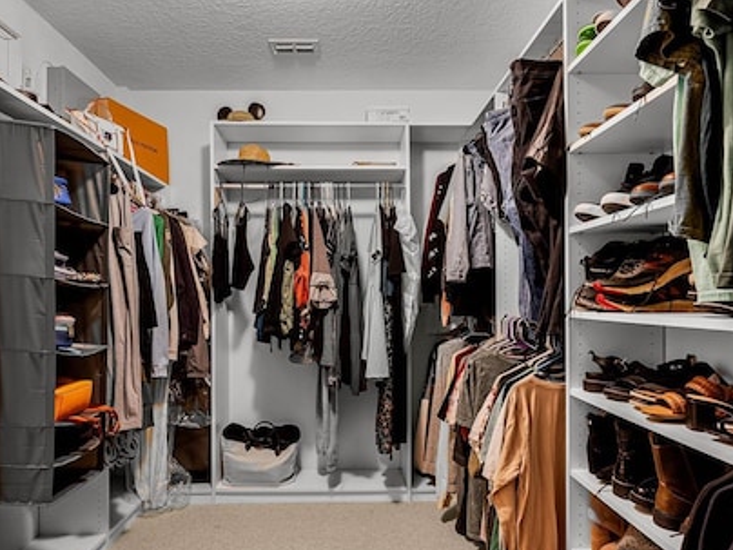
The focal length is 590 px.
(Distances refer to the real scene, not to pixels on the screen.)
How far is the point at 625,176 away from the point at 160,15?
7.05ft

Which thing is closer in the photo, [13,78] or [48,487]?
[48,487]

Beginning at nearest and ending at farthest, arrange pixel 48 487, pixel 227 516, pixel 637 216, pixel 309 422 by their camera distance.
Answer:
pixel 637 216 < pixel 48 487 < pixel 227 516 < pixel 309 422

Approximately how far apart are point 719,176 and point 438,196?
7.22 feet

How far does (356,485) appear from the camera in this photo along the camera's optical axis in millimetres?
3357

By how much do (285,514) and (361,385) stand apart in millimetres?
786

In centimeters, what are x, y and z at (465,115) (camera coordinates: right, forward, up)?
(63, 378, 101)

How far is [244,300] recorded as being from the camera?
143 inches

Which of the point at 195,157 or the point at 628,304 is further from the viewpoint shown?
the point at 195,157

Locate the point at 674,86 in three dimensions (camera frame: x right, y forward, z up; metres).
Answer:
(0.62, 1.20, 0.38)

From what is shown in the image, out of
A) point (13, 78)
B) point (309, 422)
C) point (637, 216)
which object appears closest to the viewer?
point (637, 216)

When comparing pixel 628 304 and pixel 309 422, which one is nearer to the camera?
pixel 628 304

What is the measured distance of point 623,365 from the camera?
5.82 feet

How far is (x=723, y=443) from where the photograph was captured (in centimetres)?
118

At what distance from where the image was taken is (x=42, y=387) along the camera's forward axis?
182cm

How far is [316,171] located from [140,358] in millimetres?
1476

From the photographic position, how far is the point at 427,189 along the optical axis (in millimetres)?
3724

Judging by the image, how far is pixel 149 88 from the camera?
362 cm

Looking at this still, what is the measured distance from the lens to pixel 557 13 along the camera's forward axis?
1.96 m

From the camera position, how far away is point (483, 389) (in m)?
2.20

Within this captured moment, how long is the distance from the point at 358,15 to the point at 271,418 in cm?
234

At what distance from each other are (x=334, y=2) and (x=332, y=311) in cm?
150

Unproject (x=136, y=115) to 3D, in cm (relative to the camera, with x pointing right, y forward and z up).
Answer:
(-123, 315, 85)
